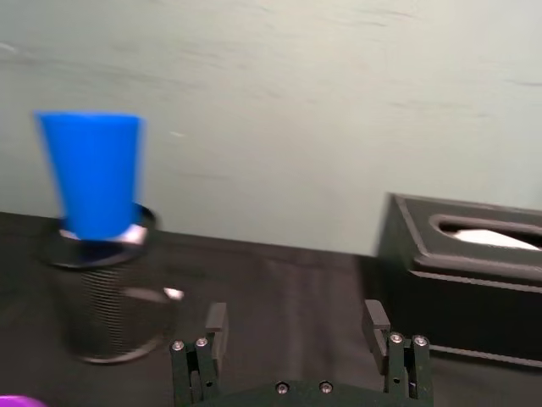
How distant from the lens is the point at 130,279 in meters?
0.230

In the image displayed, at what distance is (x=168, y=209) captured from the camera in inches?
29.78

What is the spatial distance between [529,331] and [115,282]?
311 millimetres

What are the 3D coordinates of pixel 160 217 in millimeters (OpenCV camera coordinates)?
(-253, 31, 768)

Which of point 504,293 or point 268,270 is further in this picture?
point 268,270

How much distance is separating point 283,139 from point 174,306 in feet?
1.407

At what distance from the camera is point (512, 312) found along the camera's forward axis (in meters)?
0.251

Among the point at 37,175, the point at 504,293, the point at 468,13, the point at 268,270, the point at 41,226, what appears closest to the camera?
the point at 504,293

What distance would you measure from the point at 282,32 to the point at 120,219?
0.478 metres

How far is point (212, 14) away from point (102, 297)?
1.715 feet

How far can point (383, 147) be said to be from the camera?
0.645m

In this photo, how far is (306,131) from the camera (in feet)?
2.121

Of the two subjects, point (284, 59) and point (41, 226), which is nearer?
point (41, 226)

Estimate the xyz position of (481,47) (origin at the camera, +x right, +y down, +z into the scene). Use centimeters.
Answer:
(35.2, -26.1, 55.2)

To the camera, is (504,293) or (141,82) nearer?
(504,293)

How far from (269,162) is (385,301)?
42.4 centimetres

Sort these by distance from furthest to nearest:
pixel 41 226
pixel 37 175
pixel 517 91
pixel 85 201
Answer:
pixel 37 175
pixel 517 91
pixel 41 226
pixel 85 201

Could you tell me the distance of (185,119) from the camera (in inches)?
25.97

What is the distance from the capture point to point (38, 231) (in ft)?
1.342

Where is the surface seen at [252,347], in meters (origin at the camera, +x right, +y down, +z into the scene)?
(-0.015, 0.120, 0.280)

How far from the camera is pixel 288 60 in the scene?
0.593 metres

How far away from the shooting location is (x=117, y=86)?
0.643m

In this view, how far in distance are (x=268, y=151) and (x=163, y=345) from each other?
18.25 inches
